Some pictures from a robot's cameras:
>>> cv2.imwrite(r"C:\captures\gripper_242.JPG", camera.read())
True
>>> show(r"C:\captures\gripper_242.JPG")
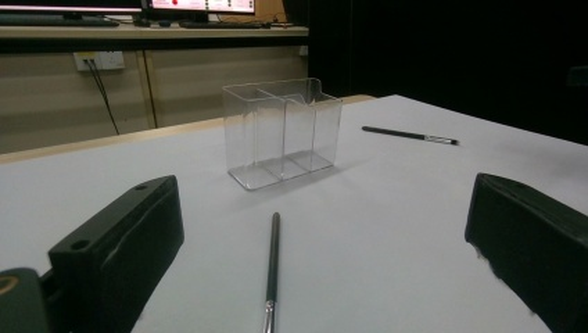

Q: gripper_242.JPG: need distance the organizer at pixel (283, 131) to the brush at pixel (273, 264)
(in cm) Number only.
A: 13.6
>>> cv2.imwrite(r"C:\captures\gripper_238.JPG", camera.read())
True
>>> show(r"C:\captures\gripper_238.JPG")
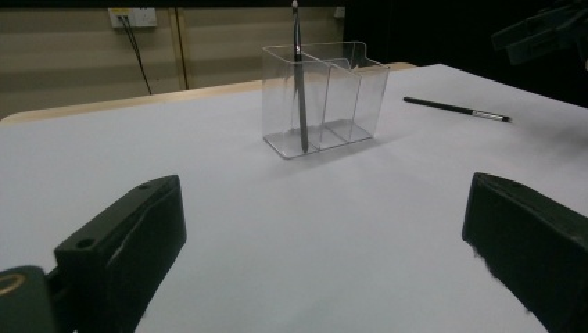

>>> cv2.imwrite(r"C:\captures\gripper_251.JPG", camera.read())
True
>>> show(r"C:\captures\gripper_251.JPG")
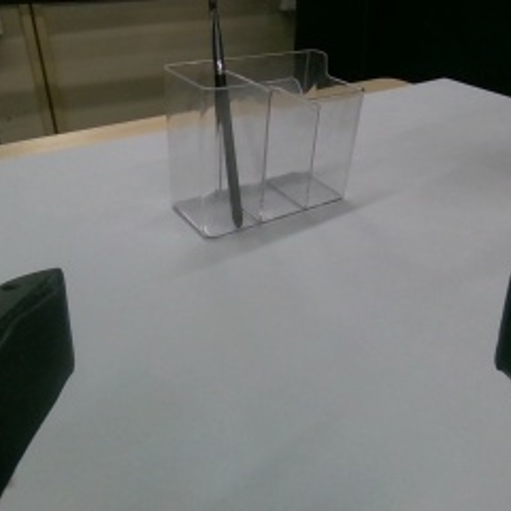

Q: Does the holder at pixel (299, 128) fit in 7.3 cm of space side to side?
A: Nope
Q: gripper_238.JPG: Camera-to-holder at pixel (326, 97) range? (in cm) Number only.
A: 28.8
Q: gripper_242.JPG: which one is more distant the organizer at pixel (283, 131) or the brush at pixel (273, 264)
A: organizer
